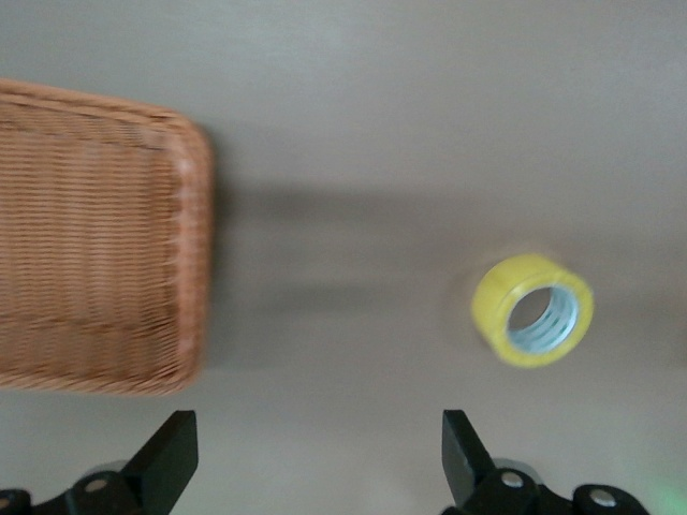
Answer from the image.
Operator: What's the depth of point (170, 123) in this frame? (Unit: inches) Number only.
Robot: 11.9
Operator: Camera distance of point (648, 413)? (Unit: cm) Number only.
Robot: 54.6
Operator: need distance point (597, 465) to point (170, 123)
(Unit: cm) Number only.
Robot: 66.5
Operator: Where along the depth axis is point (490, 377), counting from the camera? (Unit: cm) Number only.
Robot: 49.2
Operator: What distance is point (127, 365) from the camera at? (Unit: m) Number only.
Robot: 0.378
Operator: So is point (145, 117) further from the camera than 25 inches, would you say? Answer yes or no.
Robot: no
